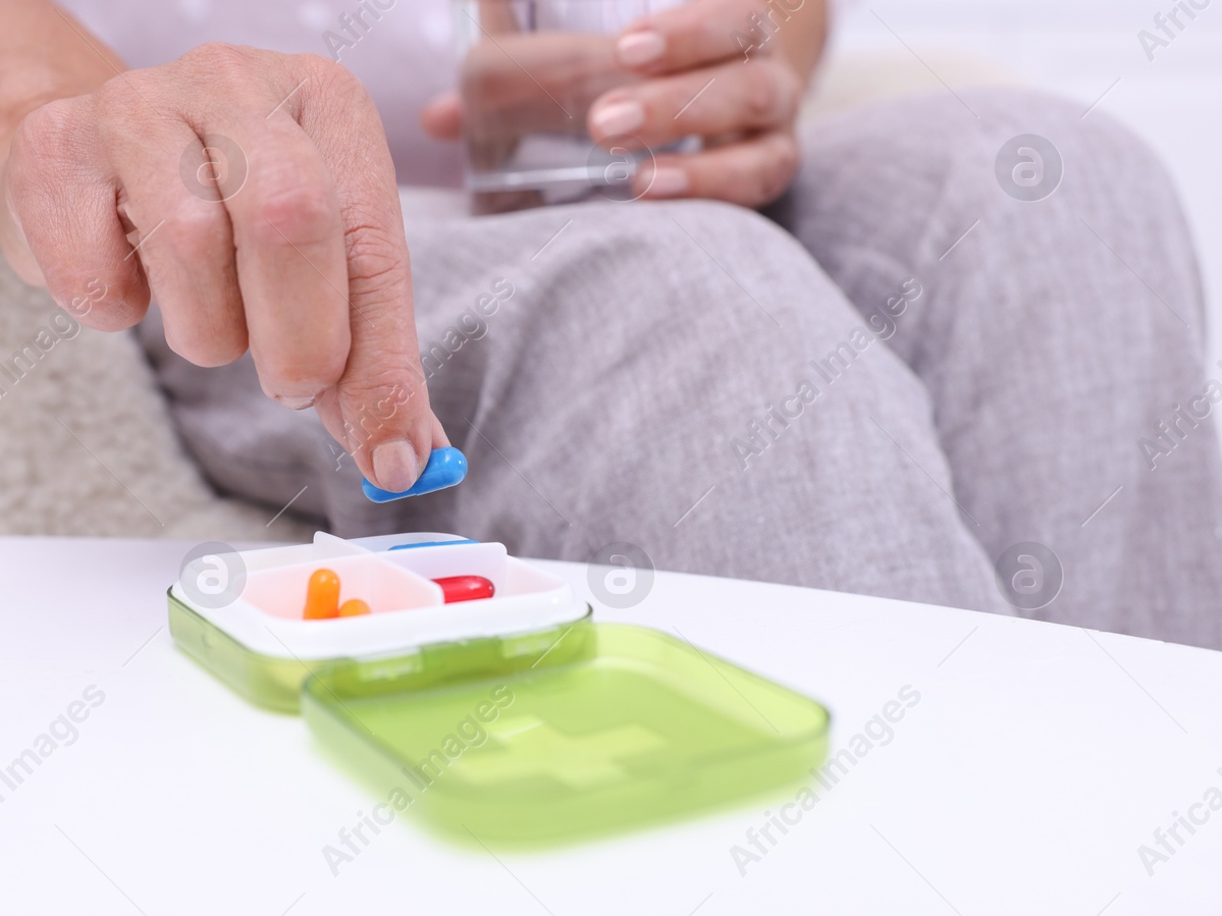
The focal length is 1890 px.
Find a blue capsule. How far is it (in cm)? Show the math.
Position in the image: (430, 478)
Edge pixels: (368, 499), (467, 460)
Apparent size = sqrt((467 - 368)^2 + (499 - 460)^2) = 106 px
True size: about 2.0 cm
Depth = focal length * true size / apparent size = 1890 * 2.0 / 106 = 35.7 cm
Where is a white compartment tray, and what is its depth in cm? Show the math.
Position in the image: (382, 590)
Edge pixels: (180, 600), (575, 594)
Apparent size = sqrt((575 - 180)^2 + (600 - 594)^2) = 395 px
True size: about 7.1 cm
Depth = focal length * true size / apparent size = 1890 * 7.1 / 395 = 34.0 cm
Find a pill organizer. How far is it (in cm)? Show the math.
Position in the image: (491, 690)
Edge pixels: (169, 602), (805, 773)
Apparent size = sqrt((805 - 169)^2 + (773 - 602)^2) = 659 px
True size: about 10.8 cm
Depth = focal length * true size / apparent size = 1890 * 10.8 / 659 = 31.0 cm
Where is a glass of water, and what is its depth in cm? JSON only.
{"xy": [556, 44], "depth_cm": 50.7}
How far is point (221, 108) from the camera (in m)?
0.348
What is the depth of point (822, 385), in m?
0.413
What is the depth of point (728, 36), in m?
0.515
